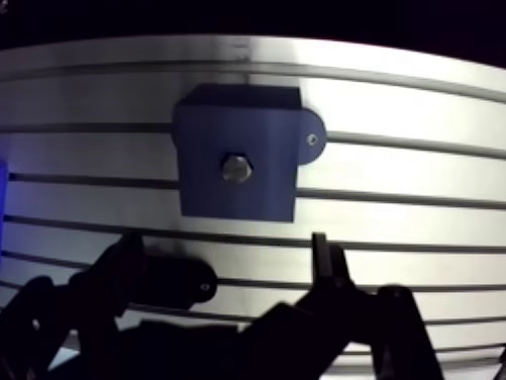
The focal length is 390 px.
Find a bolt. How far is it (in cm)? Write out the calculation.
Pixel: (236, 168)
Opposite edges: (222, 169), (251, 169)
Size in the image = 251 − 222 = 29 px
Physical size ≈ 1.7 cm
Depth = focal length × physical size ÷ size in the image = 390 × 1.7 ÷ 29 = 22.9 cm
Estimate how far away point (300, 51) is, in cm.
26.4
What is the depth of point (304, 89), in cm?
27.7
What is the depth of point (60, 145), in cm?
29.5
